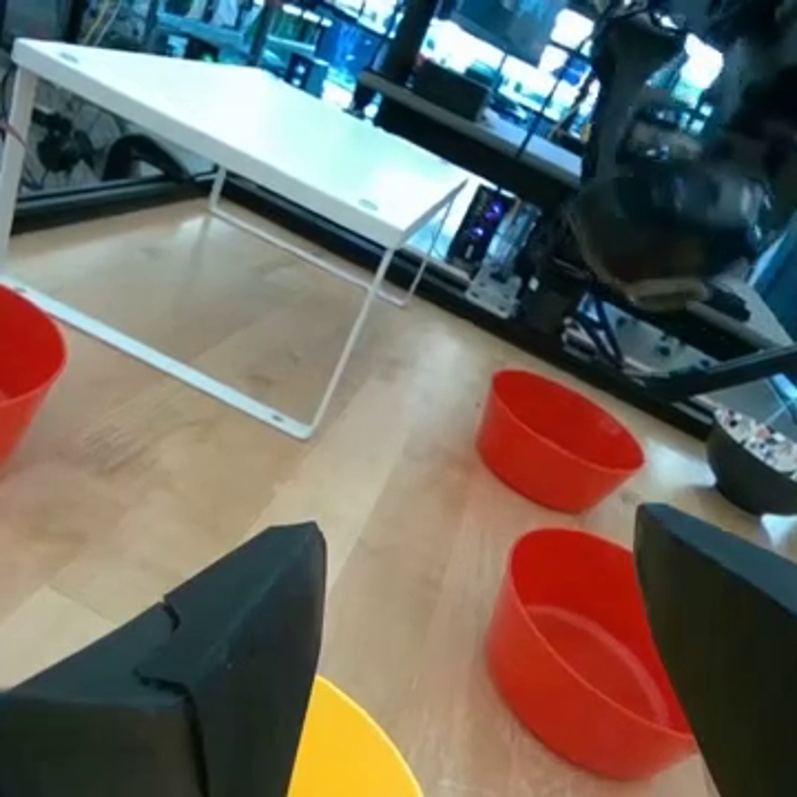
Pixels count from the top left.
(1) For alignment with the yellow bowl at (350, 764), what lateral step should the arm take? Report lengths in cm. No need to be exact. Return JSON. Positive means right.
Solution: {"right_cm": -3}
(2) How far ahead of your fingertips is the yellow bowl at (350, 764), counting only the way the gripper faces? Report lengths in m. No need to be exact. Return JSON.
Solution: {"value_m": 0.06}
